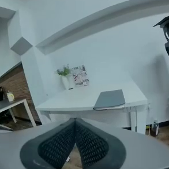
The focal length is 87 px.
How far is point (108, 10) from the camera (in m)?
0.748
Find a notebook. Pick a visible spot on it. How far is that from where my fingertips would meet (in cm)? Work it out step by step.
Where the fingertips would meet: at (69, 116), depth ~ 10.7 cm
Notebook: at (109, 98), depth ~ 47.1 cm
Ahead = object depth - fingertip depth = 47.1 - 10.7 = 36.4 cm
Right of the fingertips ~ 20.7 cm
Down from the fingertips ~ 8.4 cm
Distance = sqrt(ahead**2 + right**2 + down**2) = sqrt(36.4**2 + 20.7**2 + 8.4**2) = 42.7 cm
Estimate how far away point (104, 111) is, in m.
1.046
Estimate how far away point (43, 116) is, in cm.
73.0
